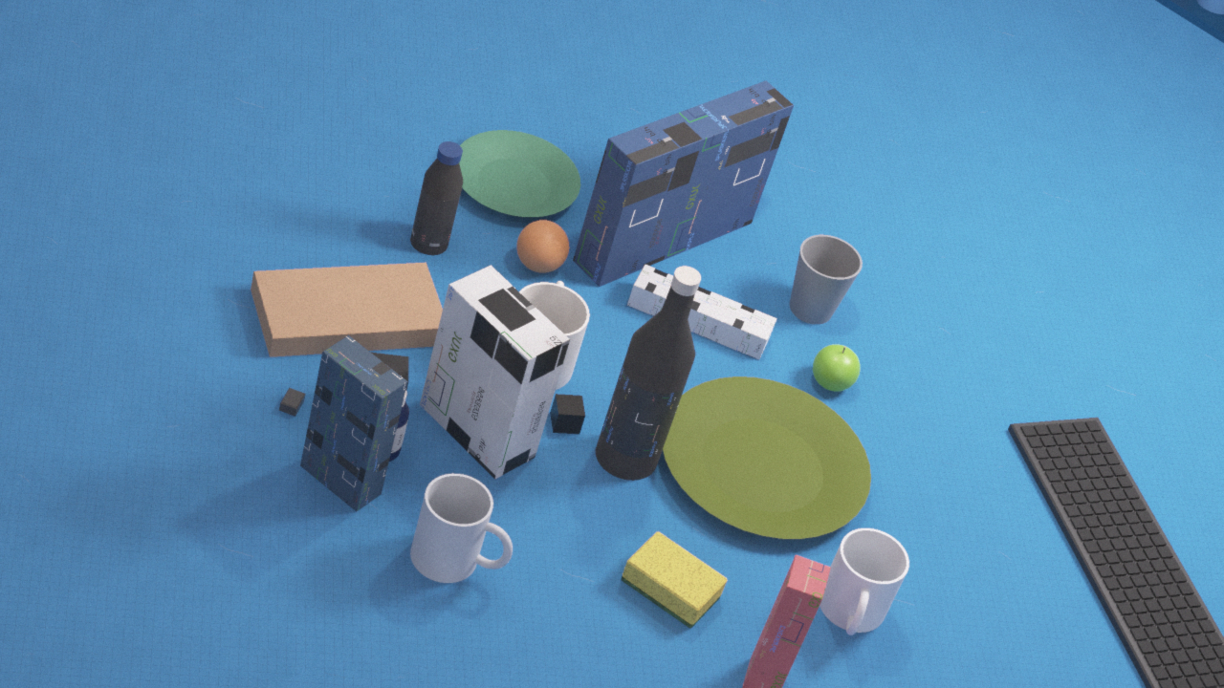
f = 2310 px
[request] Estimate the distance from the camera to pixel x=1178, y=634. (Unit: feet) Leave out the unit.
[reply] 9
[request] Are the camera and the keyboard @ x=1124, y=553 more than 7 feet apart? Write 1 for yes and 0 for no.
[reply] 1
[request] depth of the bottle @ x=650, y=385
(Unit: feet) Leave out the unit.
[reply] 9
[request] How far back from the lens is the box @ x=681, y=182? (Unit: feet) Leave out the unit.
[reply] 10
